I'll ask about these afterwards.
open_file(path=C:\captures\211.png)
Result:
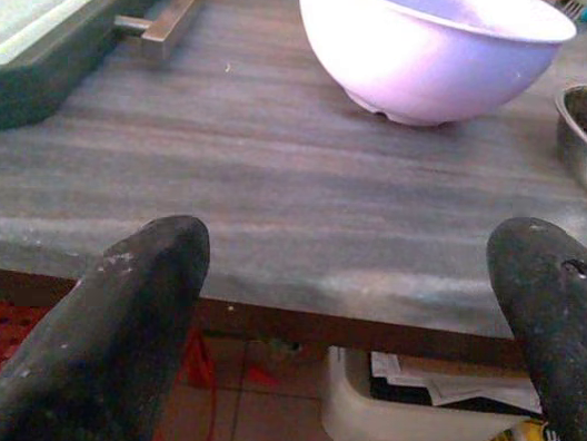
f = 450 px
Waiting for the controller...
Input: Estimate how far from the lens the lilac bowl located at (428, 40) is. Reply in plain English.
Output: Depth: 6.9 in.
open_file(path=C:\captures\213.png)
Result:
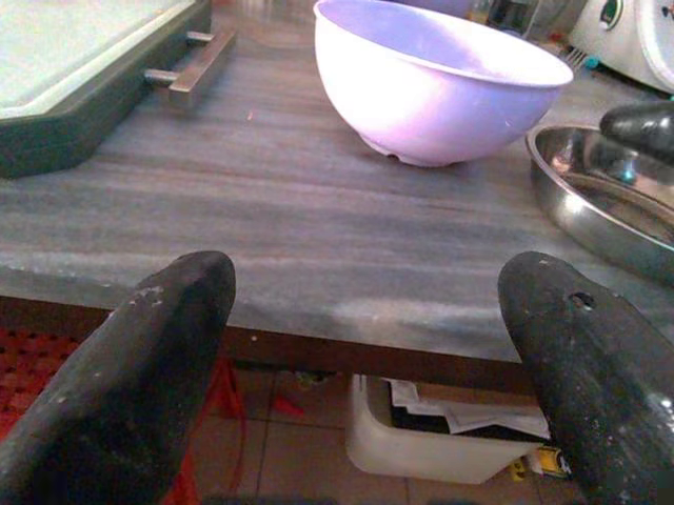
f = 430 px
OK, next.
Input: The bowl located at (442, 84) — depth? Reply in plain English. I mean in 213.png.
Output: I'd say 7.1 in.
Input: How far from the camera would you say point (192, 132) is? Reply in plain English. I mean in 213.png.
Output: It's 8.7 in away.
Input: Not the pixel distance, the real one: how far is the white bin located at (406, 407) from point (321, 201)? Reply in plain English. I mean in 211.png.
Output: Roughly 21.8 in in a straight line.
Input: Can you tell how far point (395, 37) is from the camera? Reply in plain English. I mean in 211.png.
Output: The depth is 7.1 in.
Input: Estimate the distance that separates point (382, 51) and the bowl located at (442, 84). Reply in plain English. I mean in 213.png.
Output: It's about 1.2 in.
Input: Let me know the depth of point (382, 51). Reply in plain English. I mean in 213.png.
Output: Point (382, 51) sits about 7.1 in away.
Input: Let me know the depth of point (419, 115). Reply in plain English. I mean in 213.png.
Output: About 7.8 in from the camera.
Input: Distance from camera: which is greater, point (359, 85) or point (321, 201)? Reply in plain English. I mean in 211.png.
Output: Point (359, 85) lies farther out.
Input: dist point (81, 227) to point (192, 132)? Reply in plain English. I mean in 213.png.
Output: 3.4 in
